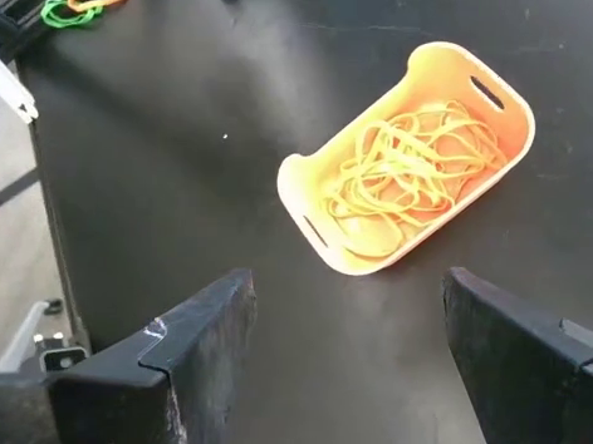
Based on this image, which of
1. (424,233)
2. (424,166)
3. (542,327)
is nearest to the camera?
(542,327)

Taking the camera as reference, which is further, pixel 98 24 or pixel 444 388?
pixel 98 24

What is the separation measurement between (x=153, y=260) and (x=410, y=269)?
0.237 m

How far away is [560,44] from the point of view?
11.57 inches

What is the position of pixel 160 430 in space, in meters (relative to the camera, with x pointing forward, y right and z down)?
(0.056, -0.019, 0.029)

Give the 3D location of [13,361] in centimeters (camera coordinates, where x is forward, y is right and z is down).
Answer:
(153.3, -103.9, 51.6)

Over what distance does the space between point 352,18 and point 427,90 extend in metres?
0.118

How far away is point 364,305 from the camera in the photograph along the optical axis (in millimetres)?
308

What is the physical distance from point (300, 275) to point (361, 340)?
0.230 feet

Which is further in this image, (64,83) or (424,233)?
(64,83)

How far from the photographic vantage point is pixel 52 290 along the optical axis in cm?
159.9

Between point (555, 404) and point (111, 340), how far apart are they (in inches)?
15.85

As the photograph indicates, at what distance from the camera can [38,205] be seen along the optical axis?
173.5 centimetres

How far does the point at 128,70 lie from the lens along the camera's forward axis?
46.0cm

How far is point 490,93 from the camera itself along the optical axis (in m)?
0.285

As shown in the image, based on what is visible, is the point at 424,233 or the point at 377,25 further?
the point at 377,25

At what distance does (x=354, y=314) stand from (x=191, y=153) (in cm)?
22.0

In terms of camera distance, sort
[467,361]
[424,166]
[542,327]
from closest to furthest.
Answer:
[542,327]
[467,361]
[424,166]

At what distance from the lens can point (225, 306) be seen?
81 mm

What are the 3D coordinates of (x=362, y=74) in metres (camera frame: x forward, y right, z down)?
(0.349, 0.058, -0.128)

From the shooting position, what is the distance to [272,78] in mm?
384

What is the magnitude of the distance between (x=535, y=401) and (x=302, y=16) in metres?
0.393

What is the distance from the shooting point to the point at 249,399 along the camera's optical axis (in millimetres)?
327
